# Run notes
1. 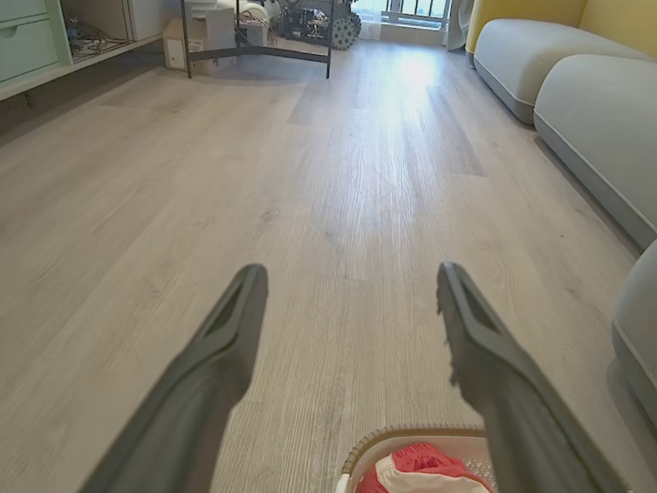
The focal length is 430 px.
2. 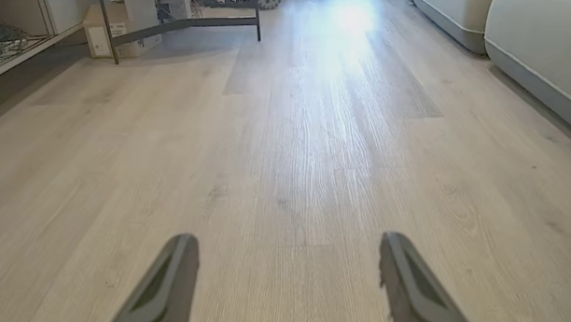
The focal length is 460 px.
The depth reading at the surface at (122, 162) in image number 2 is 1.301 m.
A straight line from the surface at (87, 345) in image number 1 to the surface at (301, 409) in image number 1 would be 0.381 m long.
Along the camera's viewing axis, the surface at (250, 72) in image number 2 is 1.973 m out.
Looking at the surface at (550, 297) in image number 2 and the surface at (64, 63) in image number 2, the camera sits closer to the surface at (550, 297) in image number 2.
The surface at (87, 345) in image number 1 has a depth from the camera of 0.749 m.
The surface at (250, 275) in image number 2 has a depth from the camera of 0.838 m.
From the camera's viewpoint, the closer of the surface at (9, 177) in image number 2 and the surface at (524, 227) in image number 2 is the surface at (524, 227) in image number 2.
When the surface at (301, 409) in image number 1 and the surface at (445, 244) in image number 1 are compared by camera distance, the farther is the surface at (445, 244) in image number 1.
